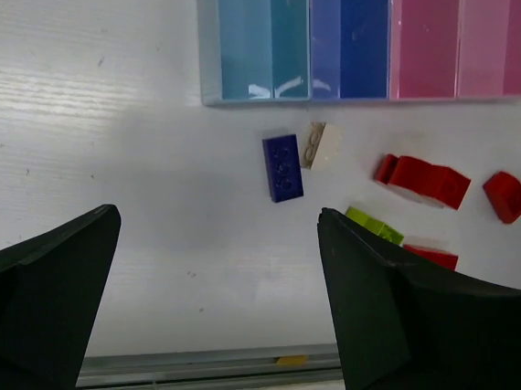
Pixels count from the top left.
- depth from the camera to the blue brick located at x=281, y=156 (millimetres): 351
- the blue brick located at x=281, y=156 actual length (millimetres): 62
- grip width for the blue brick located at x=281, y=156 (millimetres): 35
